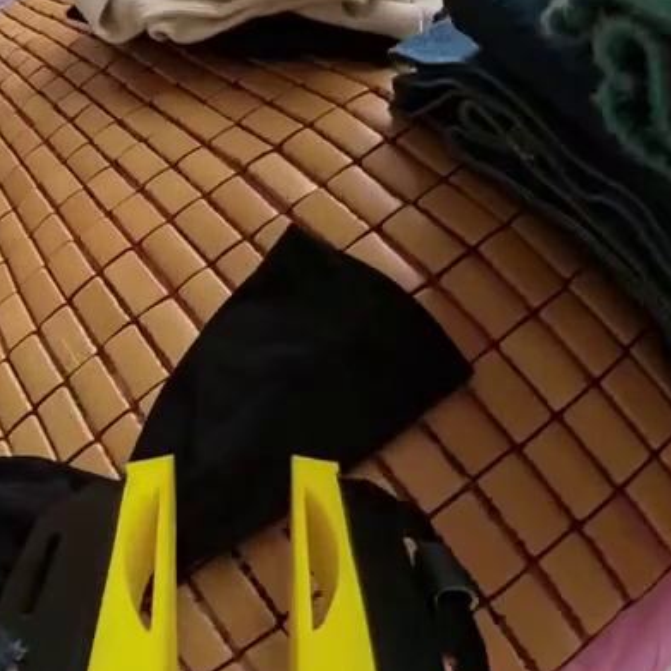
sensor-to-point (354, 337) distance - 23.0 cm.
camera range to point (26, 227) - 30.0 cm.
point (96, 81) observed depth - 36.9 cm.
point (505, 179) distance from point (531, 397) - 11.7 cm.
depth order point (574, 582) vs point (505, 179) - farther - Point (505, 179).
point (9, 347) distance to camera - 25.5 cm.
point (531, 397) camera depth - 21.6 cm.
